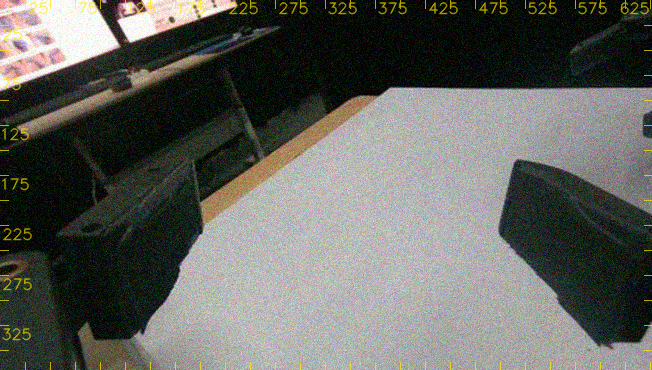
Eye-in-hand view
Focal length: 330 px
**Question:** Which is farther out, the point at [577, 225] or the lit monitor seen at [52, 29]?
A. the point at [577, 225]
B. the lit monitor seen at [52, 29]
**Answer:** B

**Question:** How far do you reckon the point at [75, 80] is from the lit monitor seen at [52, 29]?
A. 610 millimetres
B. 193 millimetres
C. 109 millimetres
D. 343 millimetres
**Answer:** B

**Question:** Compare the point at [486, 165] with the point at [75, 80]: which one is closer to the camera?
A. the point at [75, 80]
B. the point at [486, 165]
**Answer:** B

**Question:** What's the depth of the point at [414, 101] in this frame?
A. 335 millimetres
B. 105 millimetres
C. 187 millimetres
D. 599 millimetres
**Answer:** D

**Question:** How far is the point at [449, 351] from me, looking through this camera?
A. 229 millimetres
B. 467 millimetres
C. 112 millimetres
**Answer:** A

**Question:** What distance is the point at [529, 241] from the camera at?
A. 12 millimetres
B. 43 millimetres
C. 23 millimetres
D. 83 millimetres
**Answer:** D

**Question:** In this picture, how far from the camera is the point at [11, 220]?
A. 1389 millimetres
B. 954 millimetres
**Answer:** A

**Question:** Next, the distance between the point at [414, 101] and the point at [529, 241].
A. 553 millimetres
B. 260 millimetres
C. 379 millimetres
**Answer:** A

